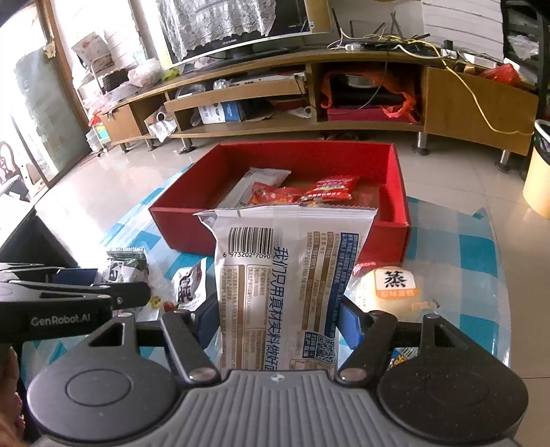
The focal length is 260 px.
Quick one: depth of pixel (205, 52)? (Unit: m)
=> Looks like 0.952 m.
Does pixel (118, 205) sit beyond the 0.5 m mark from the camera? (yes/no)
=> Yes
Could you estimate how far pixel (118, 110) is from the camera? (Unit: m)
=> I'd estimate 1.235 m.
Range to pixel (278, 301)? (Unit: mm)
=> That's 128 mm.
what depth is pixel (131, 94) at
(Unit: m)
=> It's about 1.150 m away.
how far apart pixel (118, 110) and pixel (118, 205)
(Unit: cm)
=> Around 70.4 cm, point to point.
